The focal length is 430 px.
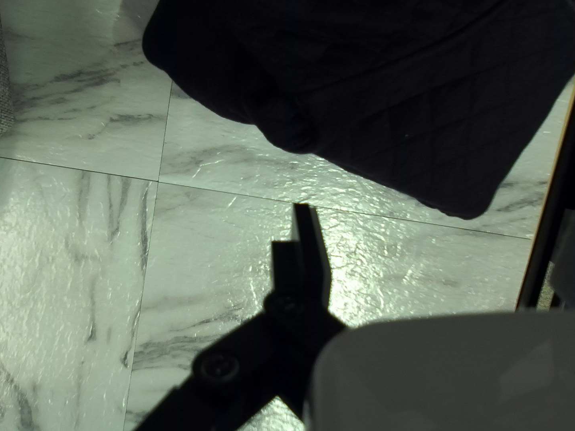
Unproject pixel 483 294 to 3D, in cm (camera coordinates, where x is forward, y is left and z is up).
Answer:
(37.4, -16.5, -6.7)

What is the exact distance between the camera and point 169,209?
286 mm

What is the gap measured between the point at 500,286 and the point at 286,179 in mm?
213

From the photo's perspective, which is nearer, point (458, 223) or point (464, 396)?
point (464, 396)

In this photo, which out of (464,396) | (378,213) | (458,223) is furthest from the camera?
(458,223)

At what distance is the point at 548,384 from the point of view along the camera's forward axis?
6.6 cm

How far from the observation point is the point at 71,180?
0.870ft

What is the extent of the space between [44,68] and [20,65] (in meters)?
0.013

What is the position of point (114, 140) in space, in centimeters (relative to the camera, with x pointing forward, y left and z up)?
(26.9, 11.1, 4.8)

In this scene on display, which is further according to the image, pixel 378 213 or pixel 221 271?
pixel 378 213

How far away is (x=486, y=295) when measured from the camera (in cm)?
37.6

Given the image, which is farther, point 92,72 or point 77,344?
point 77,344

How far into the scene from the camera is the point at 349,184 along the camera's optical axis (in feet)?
1.060

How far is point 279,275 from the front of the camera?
118 mm

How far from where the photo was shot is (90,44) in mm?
256

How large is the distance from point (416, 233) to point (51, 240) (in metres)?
0.265

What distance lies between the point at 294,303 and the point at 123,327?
228 mm

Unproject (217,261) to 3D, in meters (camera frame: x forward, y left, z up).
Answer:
(0.302, 0.050, -0.033)

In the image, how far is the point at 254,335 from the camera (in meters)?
0.099

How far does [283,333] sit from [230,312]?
22.4cm

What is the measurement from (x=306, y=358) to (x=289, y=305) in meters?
0.014

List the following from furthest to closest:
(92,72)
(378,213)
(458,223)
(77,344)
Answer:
(458,223), (378,213), (77,344), (92,72)

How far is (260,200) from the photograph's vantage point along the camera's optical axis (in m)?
0.304
